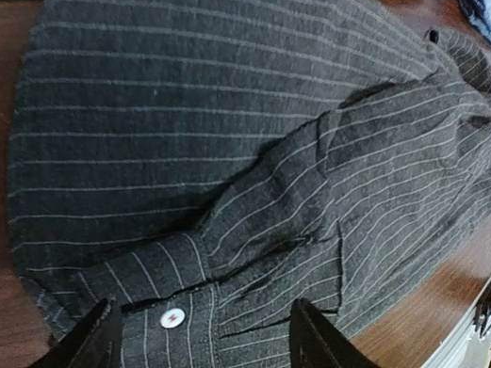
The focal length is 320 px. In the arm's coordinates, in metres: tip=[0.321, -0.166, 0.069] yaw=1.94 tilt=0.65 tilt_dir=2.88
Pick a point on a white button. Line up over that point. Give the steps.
White button: at (171, 318)
Spot straight below the gripper: (161, 276)
Offset right in the image ~ 0.004 m
Offset up in the image ~ -0.022 m
Image right, in the arm's axes = (cos(yaw), sin(yaw)) = (cos(1.94), sin(1.94)) = (-0.361, 0.933)
Image up, in the arm's axes = (-sin(yaw), cos(yaw)) = (-0.933, -0.361)
Move = offset right * image right + offset up * image up = 0.004 * (-0.361, 0.933) + (-0.022) * (-0.933, -0.361) = (0.019, 0.012) m
New position = tip + move = (0.321, -0.166) + (0.019, 0.012) = (0.340, -0.154) m
Length of the move = sqrt(0.019**2 + 0.012**2) = 0.022 m
Lined up before the move (within 0.02 m)? 0.022 >= 0.02, so no
